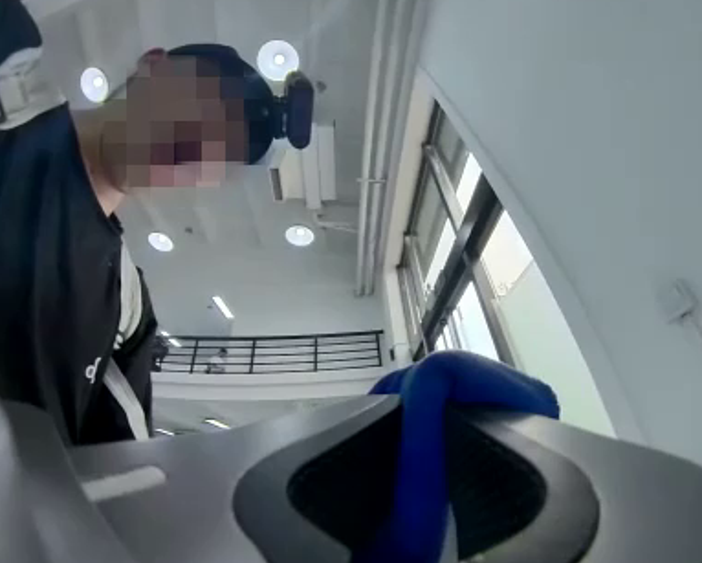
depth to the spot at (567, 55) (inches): 22.6
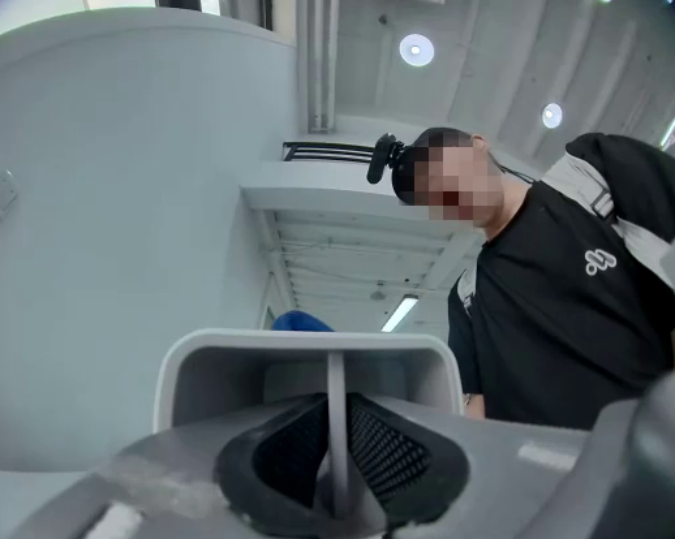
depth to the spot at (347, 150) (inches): 83.9
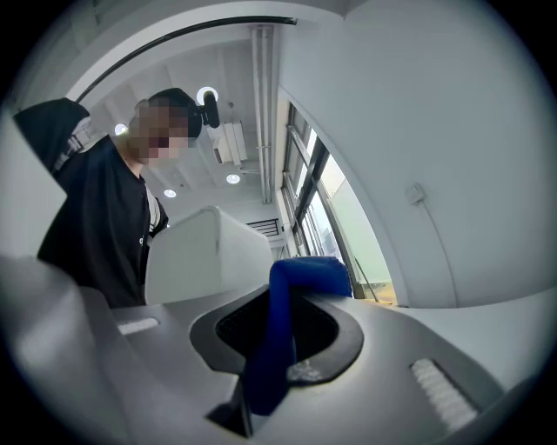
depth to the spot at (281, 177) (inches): 185.8
